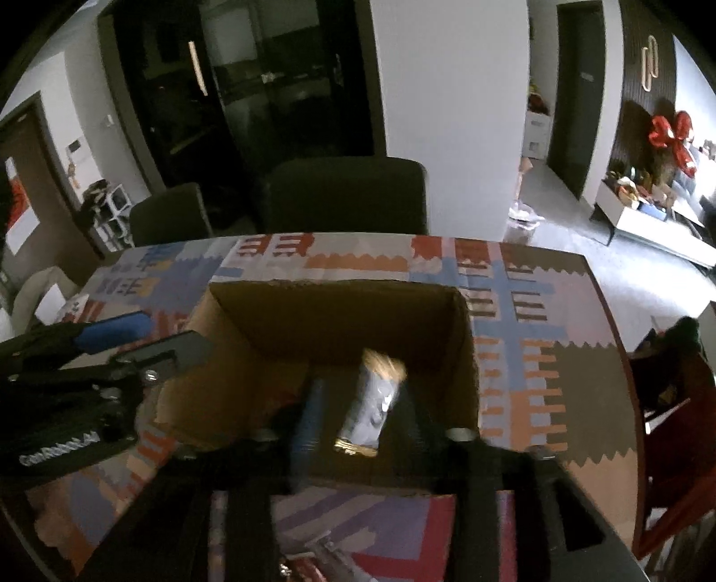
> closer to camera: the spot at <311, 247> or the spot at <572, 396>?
The spot at <572, 396>
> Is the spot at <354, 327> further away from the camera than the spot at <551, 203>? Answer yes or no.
No
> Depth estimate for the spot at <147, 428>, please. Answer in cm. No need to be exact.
30 cm
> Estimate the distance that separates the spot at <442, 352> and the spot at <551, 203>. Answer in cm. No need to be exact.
241 cm
